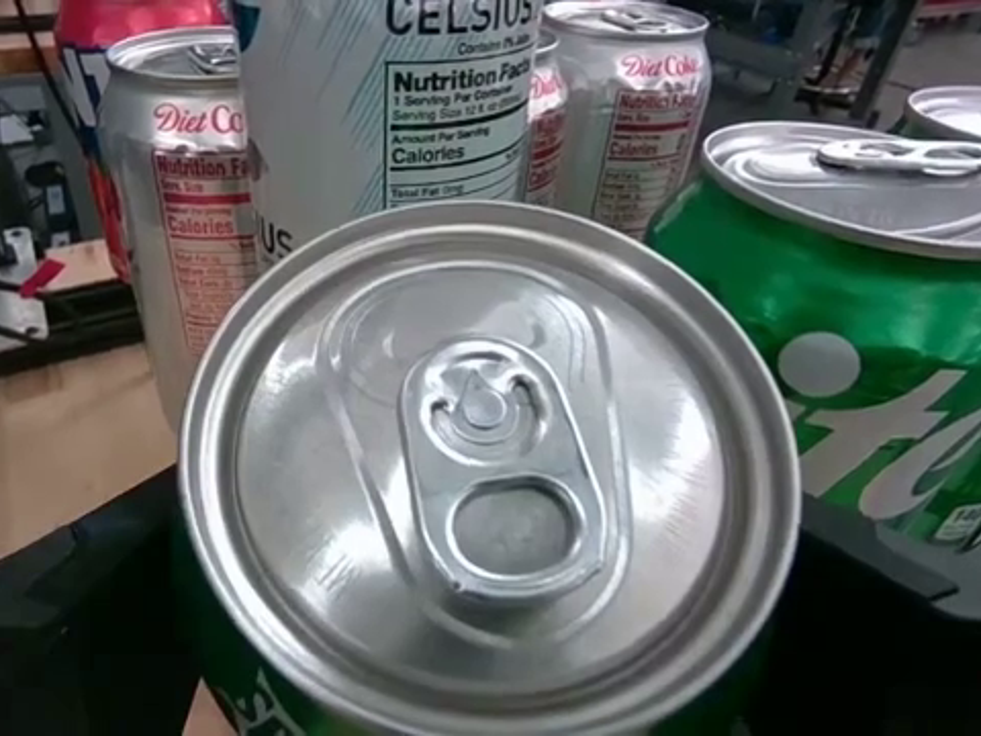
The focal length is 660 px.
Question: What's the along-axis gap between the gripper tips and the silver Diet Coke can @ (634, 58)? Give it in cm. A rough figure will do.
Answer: 13 centimeters.

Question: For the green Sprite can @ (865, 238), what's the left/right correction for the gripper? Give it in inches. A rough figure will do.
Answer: Right 2 inches.

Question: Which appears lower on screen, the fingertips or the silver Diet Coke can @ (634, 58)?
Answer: The fingertips.

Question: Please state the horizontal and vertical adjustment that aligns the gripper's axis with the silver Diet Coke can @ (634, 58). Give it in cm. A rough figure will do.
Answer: Right 6 centimeters, up 7 centimeters.

